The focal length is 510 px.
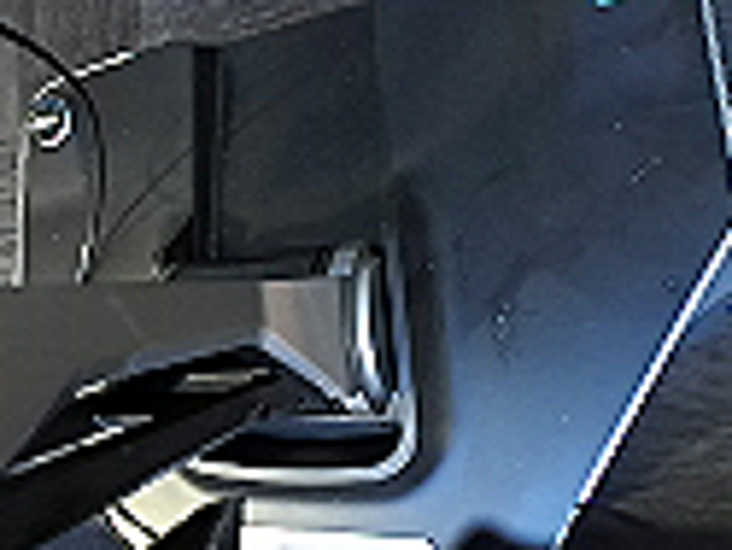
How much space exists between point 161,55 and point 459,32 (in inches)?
11.69

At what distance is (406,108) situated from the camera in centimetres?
42.4

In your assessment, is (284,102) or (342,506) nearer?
(342,506)

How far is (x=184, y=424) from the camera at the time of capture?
0.654 ft

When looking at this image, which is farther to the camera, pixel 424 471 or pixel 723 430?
pixel 723 430

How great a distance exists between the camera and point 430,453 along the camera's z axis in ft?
1.257

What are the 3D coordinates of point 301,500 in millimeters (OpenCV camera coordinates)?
(-52, 180, 404)

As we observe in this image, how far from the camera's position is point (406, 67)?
0.429 metres

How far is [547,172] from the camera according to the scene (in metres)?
0.388

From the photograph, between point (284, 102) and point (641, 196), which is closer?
point (641, 196)

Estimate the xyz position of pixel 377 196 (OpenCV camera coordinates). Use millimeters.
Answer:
(9, -69, 451)

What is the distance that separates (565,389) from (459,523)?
0.402 ft

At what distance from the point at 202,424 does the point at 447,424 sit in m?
0.221

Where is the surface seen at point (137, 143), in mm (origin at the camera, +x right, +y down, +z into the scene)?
(-230, -133, 497)

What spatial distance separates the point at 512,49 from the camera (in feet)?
1.332

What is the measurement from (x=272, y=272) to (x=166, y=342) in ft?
0.555

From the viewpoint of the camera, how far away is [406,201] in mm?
413

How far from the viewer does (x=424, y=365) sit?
0.392m

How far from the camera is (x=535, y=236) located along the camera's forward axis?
1.261 ft

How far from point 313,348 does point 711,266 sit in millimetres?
267

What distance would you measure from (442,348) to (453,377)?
0.023 meters
